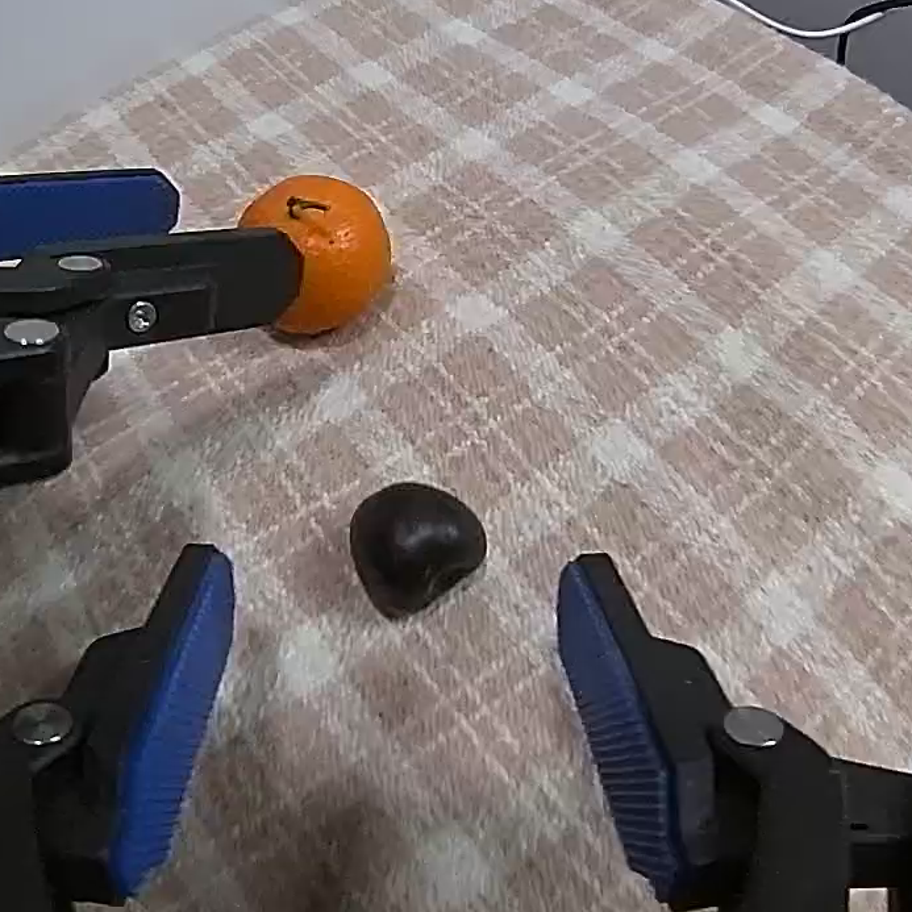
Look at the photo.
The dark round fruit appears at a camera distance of 144 mm.
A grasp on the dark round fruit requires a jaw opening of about 24 mm.
